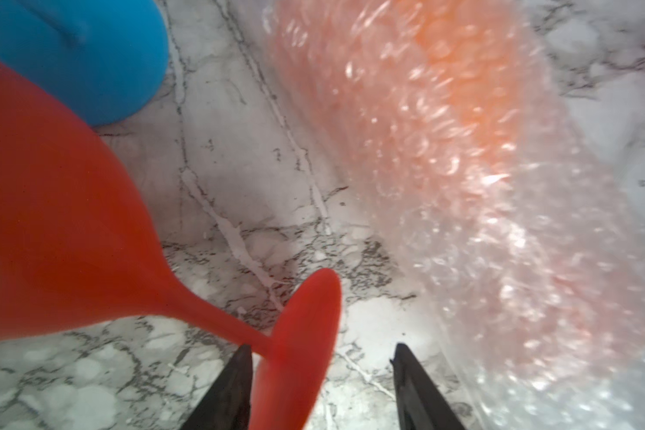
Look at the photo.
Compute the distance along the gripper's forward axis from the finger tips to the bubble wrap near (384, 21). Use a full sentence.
In the pointing direction, the distance still to close between the jaws and the bubble wrap near (384, 21) is 31 millimetres.
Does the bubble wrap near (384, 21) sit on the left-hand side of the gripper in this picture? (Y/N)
N
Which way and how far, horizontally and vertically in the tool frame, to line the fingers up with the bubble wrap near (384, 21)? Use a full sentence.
Aligning the claw with the bubble wrap near (384, 21) in the end effector's frame takes 19 millimetres to the right and 92 millimetres up.
